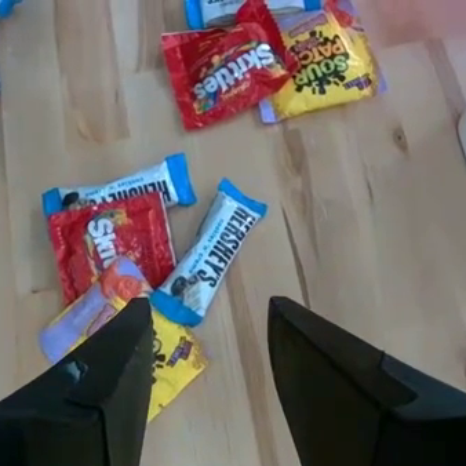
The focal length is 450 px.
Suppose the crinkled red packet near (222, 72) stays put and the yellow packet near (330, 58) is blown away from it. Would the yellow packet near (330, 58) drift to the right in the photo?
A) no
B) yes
B
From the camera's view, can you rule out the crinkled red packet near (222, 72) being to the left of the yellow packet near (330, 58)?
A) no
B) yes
A
